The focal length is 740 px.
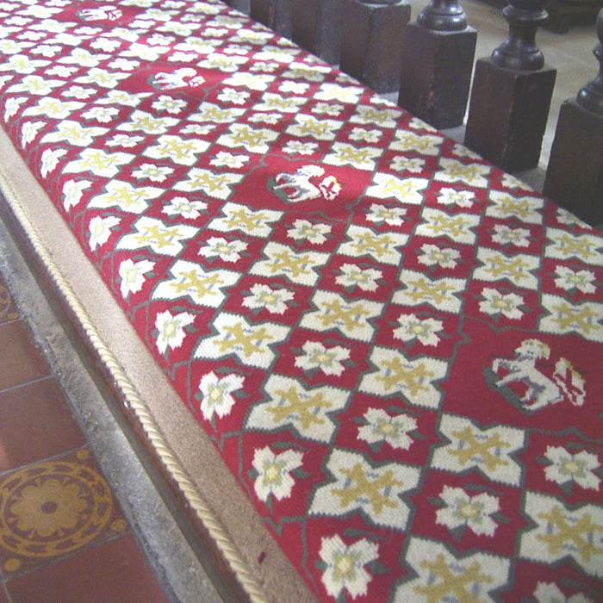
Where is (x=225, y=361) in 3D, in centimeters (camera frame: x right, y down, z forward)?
(-12, 9, 117)

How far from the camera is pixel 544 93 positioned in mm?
1731

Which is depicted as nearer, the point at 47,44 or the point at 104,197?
the point at 104,197

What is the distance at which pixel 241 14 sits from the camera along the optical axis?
2639mm

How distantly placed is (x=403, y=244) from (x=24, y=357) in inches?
35.3

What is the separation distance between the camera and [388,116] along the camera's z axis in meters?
1.95

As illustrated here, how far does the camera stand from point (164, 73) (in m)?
2.14

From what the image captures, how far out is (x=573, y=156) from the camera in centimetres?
157

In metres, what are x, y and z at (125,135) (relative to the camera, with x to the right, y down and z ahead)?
(-0.43, -0.41, 1.82)

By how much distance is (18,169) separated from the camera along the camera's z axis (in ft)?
6.90

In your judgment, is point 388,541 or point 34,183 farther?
point 34,183

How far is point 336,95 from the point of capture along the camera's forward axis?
2.06m

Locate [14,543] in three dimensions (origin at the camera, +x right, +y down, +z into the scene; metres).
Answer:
(-0.50, 0.42, 1.30)

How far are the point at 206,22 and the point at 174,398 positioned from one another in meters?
1.67

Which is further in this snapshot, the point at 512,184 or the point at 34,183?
the point at 34,183

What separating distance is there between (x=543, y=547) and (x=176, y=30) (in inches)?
82.8

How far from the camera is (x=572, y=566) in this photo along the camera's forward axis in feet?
2.93

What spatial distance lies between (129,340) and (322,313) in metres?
0.44

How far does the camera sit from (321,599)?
929 millimetres

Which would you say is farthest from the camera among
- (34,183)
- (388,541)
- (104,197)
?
(34,183)

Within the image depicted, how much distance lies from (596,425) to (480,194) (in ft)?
2.23

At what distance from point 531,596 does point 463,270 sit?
654mm

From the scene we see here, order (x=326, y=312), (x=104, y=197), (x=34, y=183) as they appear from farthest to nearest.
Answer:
(x=34, y=183) → (x=104, y=197) → (x=326, y=312)
